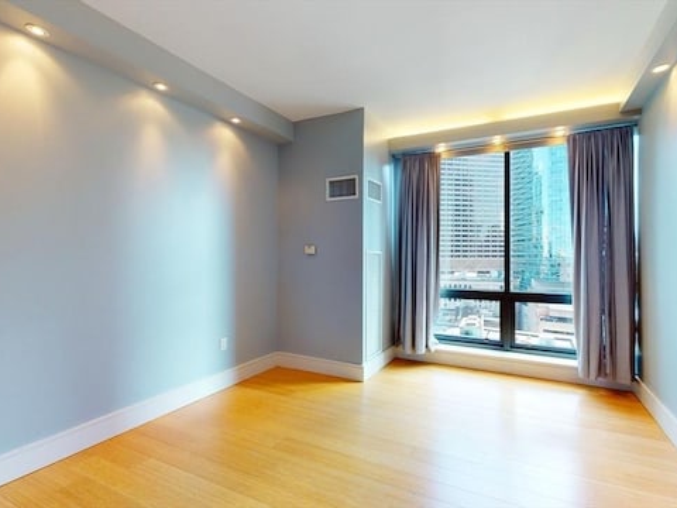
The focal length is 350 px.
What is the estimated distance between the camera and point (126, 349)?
265cm

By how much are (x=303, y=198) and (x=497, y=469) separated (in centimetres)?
296

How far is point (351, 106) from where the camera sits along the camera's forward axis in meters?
3.45

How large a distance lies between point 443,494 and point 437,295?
91.4 inches

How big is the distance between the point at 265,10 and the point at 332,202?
1.84 metres

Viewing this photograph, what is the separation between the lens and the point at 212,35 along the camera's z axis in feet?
7.94

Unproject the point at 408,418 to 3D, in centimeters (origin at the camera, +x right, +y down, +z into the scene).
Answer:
(55, 126, 264)

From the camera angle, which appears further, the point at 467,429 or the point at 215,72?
the point at 215,72

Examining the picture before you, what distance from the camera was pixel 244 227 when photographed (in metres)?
3.63

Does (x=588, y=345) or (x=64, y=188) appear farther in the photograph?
(x=588, y=345)

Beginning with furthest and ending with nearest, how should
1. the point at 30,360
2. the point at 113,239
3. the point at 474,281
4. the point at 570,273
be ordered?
the point at 474,281
the point at 570,273
the point at 113,239
the point at 30,360

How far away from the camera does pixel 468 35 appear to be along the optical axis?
223 centimetres

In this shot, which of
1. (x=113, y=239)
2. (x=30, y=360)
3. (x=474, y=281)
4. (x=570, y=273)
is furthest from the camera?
(x=474, y=281)

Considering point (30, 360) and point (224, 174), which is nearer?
point (30, 360)

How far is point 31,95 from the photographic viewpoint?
2.20 meters

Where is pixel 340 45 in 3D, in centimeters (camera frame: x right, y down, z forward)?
(3, -145, 244)

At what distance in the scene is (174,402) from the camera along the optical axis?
9.65 ft

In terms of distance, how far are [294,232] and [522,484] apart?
117 inches

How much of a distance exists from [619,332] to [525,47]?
2.51 m

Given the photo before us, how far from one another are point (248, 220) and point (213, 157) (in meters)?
0.69

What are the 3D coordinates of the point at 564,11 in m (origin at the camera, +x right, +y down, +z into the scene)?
(1.35, -1.44, 1.94)

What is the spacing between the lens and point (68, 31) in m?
2.11

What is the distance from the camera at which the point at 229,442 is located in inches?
94.5
